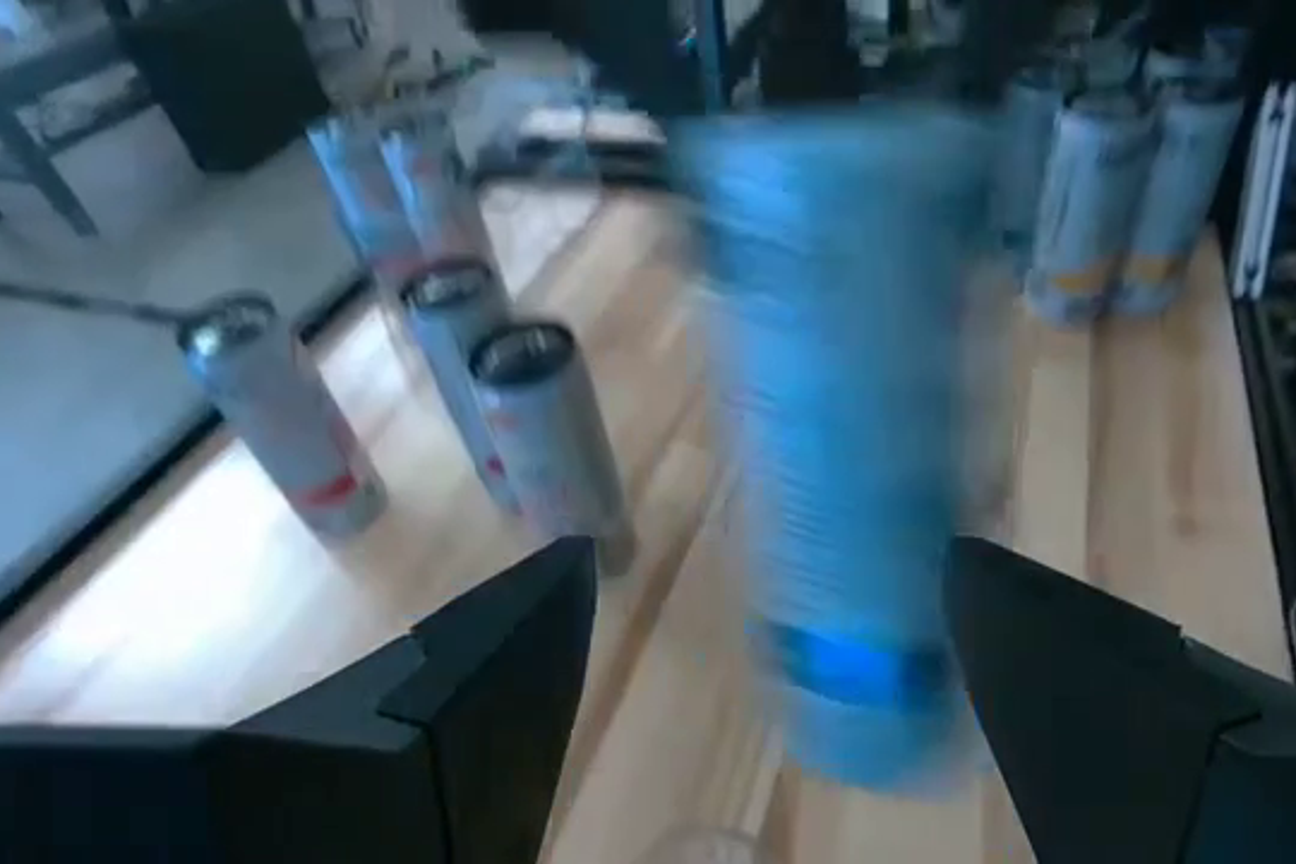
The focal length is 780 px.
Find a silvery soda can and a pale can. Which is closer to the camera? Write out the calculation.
Silvery soda can: at (250, 361), depth ≈ 42.1 cm
Pale can: at (1198, 104), depth ≈ 48.6 cm
Comparison: 42.1 < 48.6
Closer: silvery soda can
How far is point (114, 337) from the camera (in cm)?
253.5
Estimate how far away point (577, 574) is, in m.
0.09
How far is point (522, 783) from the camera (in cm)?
7.6
